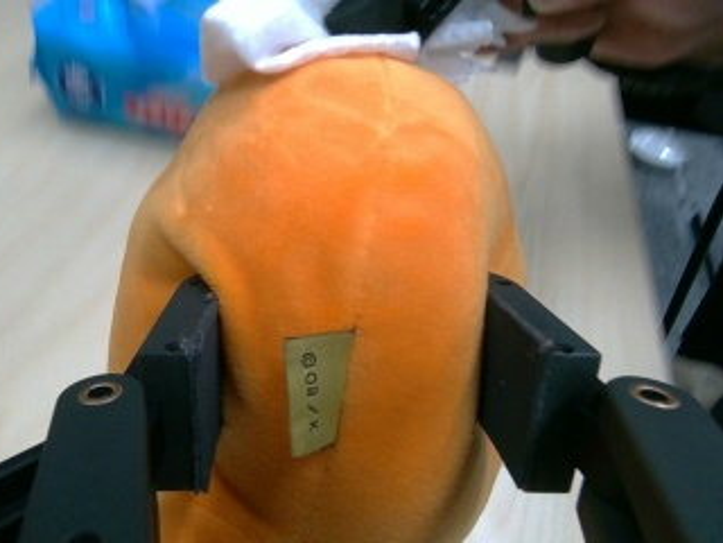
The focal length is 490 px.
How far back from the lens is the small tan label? Looks like 7.7 cm.
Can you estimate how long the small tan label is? Approximately 1.9 cm.
